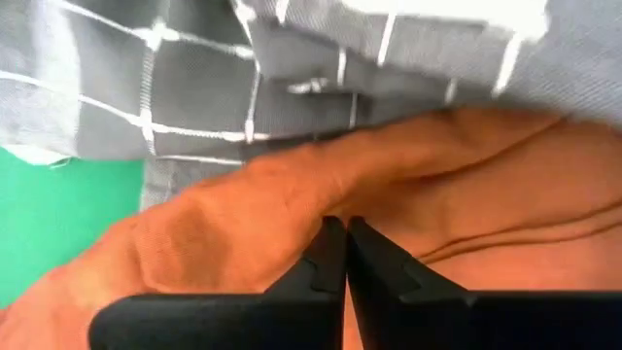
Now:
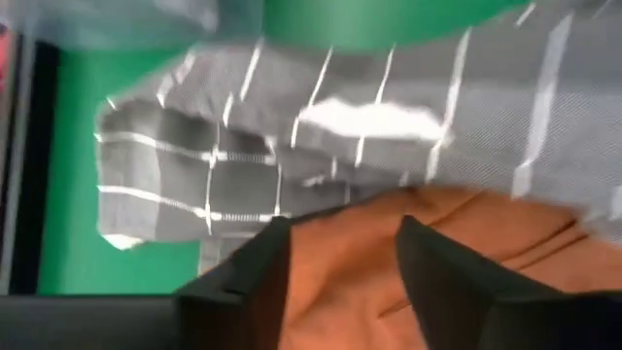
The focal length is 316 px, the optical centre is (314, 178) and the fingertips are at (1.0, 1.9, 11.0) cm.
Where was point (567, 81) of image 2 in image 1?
out of view
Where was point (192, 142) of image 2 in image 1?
[125, 10]
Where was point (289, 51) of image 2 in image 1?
out of view
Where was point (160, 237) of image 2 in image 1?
[85, 153]
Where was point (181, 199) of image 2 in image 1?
[111, 101]
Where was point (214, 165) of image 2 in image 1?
[158, 47]
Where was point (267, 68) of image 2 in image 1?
out of view
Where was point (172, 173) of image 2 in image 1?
[95, 57]
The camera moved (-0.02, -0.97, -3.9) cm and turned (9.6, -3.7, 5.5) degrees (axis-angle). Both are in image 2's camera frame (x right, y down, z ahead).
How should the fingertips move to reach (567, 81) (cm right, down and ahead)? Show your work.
Match in image 1: out of view, so can't triangulate
Depth ≈ 9.4 cm
Right of the camera = (x − centre x) × depth / focal length = (567 − 314) × 9.4 / 316 = 7.5 cm
Down from the camera = (y − centre y) × depth / focal length = (81 − 178) × 9.4 / 316 = -2.9 cm
Offset = (right, down, depth) − fingertips = (7.5, -2.9, 9.4) − (1.0, 1.9, 11.0) = (6.5, -4.8, -1.6) cm
Between the fingers? no
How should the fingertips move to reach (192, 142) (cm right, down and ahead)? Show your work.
Match in image 1: (125, 10)
Lens distortion: small
Without the rotation = (125, 10) rotated by (-9.6, 3.7, -5.5) degrees = (151, 93)
Disparity in y = 93 − 142 = -49 px
Pixels from centre = 93 − 178 = -85 px
Depth = (focal length × move down − pixels from centre × move ahead) / disparity = (316 × (-0.97) − (-85) × (-3.9)) / (-49) = (-306.52 − 331.5) / (-49) = -638.02 / (-49) = 13.0 cm
Right of the camera = (x − centre x) × depth / focal length = (192 − 314) × 13.0 / 316 = -5.0 cm
Down from the camera = (y − centre y) × depth / focal length = (142 − 178) × 13.0 / 316 = -1.5 cm
Offset = (right, down, depth) − fingertips = (-5.0, -1.5, 13.0) − (1.0, 1.9, 11.0) = (-6.0, -3.4, 2.0) cm
Between the fingers? no
